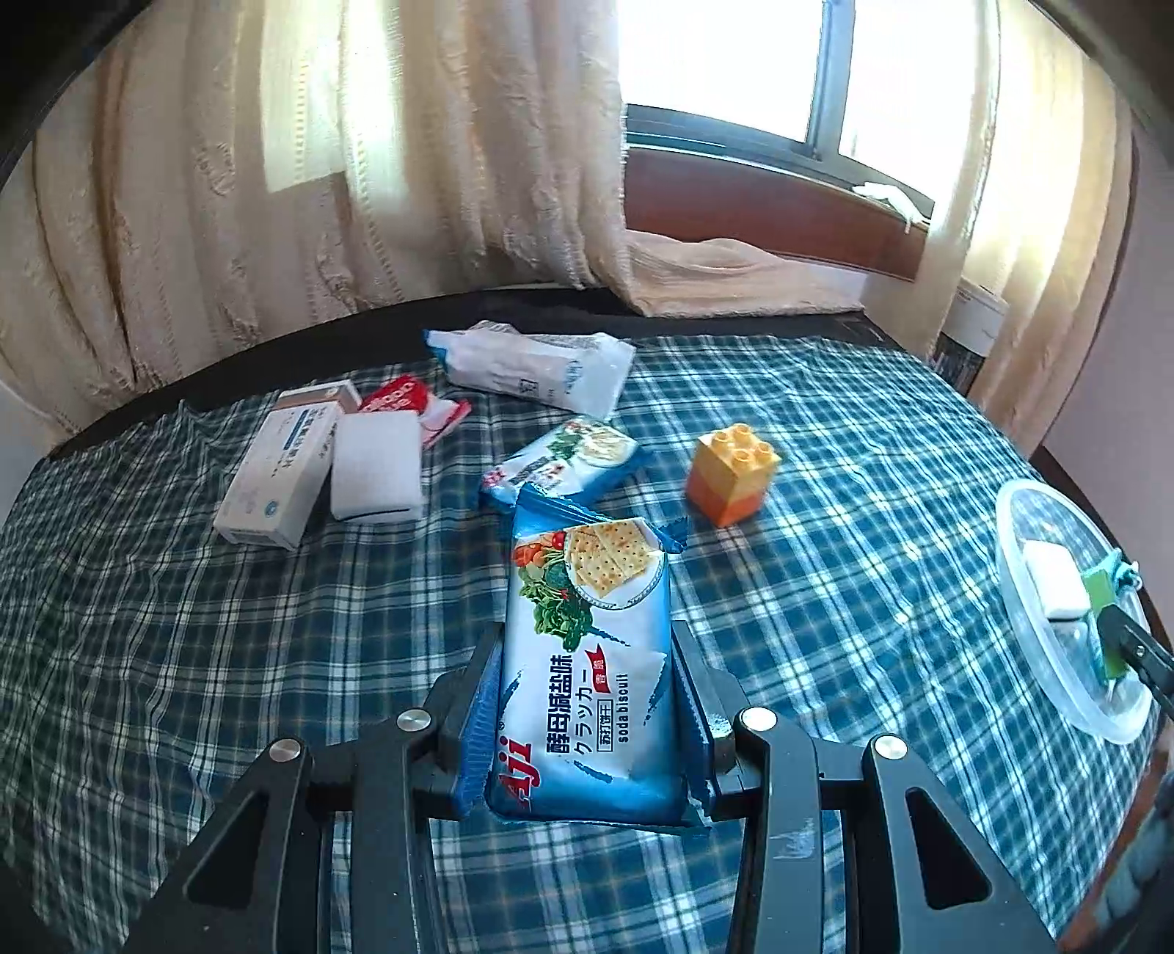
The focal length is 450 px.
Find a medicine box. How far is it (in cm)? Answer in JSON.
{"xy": [283, 470], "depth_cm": 20.1}
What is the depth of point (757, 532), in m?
0.230
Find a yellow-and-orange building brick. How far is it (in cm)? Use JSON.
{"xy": [734, 474], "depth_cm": 20.6}
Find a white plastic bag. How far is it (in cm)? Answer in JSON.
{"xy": [536, 364], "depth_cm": 27.2}
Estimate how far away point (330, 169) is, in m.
0.262
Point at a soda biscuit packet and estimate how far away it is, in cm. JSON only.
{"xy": [588, 661], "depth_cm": 10.3}
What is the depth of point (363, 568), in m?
0.201
